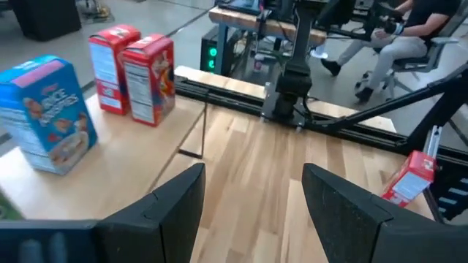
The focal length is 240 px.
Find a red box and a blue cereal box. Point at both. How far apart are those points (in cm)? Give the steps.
Red box: at (412, 179), depth ~ 44.0 cm
Blue cereal box: at (44, 114), depth ~ 25.0 cm
Offset in the image plane ~ 54.5 cm
Depth offset = 44.0 - 25.0 = 19.0 cm
Total distance = sqrt(offset in the image plane**2 + depth offset**2) = sqrt(54.5**2 + 19.0**2) = 57.7 cm
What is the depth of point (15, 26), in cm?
293.6
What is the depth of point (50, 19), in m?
2.697
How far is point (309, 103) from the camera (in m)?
0.807
